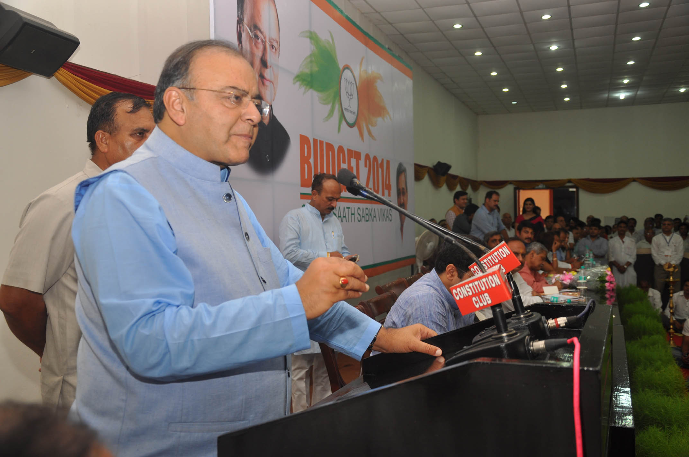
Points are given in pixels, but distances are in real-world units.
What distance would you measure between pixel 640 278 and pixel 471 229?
4.10 meters

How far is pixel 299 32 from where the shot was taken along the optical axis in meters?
3.98

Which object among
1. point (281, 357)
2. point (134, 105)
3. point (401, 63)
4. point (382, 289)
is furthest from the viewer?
point (401, 63)

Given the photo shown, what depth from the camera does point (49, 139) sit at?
250cm

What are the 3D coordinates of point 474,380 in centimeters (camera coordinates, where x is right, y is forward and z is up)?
(17, 67, -20)

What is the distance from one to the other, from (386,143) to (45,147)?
3.94 metres

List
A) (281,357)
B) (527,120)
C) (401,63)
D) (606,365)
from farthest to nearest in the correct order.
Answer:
(527,120), (401,63), (281,357), (606,365)

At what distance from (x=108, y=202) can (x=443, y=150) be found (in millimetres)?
9862

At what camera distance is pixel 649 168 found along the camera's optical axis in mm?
12359

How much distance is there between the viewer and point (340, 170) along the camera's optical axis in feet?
4.00

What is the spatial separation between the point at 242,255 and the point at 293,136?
299 cm

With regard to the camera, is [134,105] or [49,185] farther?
[49,185]

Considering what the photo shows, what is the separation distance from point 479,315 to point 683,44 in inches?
300

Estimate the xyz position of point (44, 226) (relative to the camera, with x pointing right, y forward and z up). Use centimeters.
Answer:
(-89, 154, 1)

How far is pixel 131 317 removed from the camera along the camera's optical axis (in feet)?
2.43

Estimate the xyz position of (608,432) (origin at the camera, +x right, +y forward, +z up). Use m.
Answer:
(0.45, 0.88, -0.35)

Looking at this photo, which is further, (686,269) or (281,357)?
(686,269)

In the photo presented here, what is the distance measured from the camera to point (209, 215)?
95 centimetres

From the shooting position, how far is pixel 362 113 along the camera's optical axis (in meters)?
5.25

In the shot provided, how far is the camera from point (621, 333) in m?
2.00

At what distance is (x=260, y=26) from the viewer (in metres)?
3.43

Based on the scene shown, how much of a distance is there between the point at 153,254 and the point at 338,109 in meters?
4.05
